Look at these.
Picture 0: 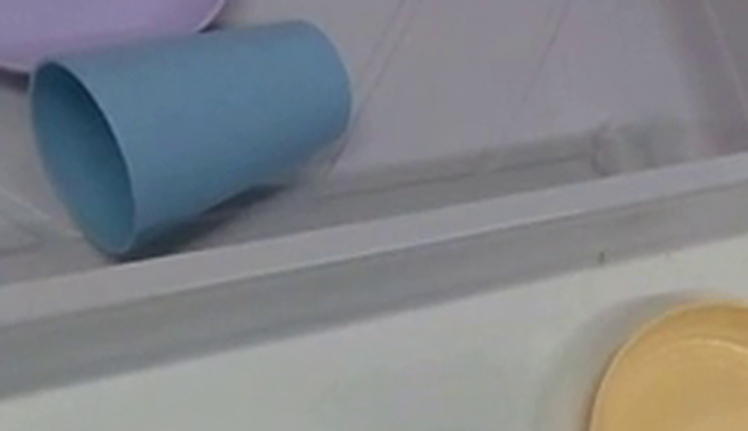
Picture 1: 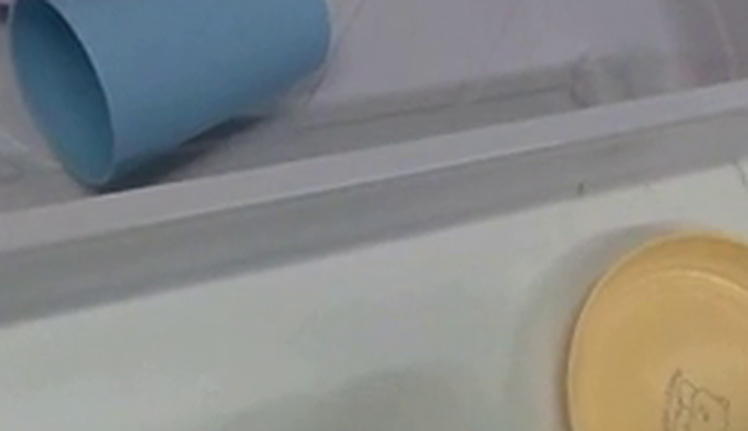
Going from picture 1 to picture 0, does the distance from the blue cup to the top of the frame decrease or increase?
increase
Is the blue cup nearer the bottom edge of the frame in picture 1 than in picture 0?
no
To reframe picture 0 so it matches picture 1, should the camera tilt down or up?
down
